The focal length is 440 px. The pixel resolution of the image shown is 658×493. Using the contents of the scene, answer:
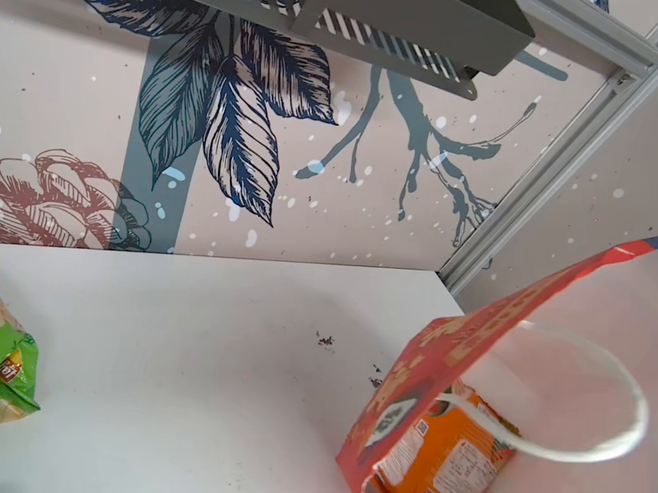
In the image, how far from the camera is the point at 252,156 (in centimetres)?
55.6

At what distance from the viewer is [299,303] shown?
2.076 ft

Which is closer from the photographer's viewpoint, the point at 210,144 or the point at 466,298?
the point at 210,144

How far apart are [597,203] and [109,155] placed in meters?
0.706

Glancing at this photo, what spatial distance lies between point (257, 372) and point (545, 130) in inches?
22.36

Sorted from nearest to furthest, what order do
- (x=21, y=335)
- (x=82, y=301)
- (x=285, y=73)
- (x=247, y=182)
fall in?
(x=21, y=335) < (x=82, y=301) < (x=285, y=73) < (x=247, y=182)

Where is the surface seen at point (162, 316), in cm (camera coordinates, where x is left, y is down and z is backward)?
(19.7, 7.7, -49.0)

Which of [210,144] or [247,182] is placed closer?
[210,144]

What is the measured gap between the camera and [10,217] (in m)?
0.445

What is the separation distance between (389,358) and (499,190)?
357mm

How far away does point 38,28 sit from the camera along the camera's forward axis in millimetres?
359

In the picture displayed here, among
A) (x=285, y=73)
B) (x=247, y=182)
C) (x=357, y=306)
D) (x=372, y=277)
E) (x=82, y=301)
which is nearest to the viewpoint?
(x=82, y=301)

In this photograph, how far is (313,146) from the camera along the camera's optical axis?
23.27 inches

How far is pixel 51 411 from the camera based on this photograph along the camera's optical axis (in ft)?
1.163

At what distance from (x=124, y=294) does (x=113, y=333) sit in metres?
0.056

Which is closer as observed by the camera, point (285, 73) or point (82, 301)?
point (82, 301)

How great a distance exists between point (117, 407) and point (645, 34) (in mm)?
805

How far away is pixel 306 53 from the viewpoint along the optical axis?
50.3cm

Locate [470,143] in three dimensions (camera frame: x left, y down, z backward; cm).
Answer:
(-20.1, -14.1, -71.8)

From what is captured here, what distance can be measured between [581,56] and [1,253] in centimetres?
77.4

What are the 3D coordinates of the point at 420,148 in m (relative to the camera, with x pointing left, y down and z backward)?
(-0.124, -0.131, -0.680)

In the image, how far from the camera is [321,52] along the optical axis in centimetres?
51.1

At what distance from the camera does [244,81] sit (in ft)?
1.602
